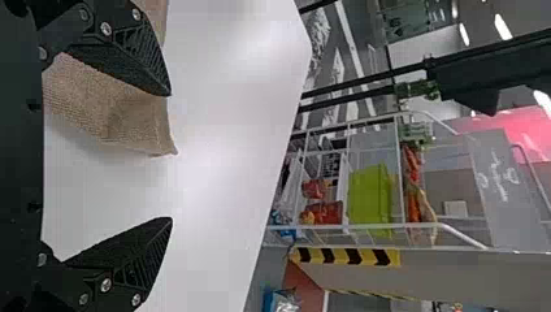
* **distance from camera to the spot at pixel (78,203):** 244mm
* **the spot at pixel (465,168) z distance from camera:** 2020mm
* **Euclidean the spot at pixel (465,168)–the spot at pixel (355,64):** 3987mm
